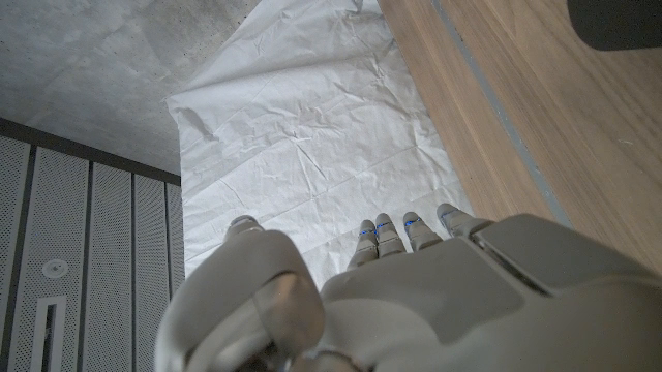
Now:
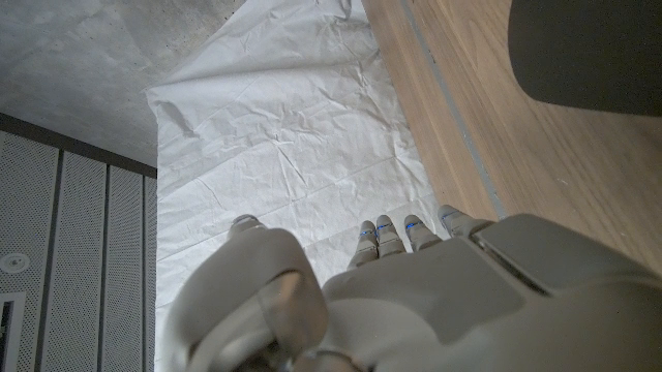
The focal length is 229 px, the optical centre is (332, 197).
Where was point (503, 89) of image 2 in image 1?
[548, 53]
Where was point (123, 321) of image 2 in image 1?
[153, 322]
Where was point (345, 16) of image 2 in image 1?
[357, 9]
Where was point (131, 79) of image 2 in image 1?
[152, 89]
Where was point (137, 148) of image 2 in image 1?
[158, 156]
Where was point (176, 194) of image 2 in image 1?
[200, 196]
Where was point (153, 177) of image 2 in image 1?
[175, 182]
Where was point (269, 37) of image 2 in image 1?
[282, 37]
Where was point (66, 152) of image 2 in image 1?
[95, 163]
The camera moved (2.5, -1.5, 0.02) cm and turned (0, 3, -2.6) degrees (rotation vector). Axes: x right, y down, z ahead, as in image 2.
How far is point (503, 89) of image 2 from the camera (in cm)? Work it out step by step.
In image 1: (548, 53)
Lens distortion: small, but non-square pixels can throw off triangulation
Depth by eye ≈ 19.4 cm
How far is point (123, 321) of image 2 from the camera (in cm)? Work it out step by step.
In image 1: (153, 322)
Lens distortion: small, but non-square pixels can throw off triangulation
Depth by eye ≈ 118.3 cm
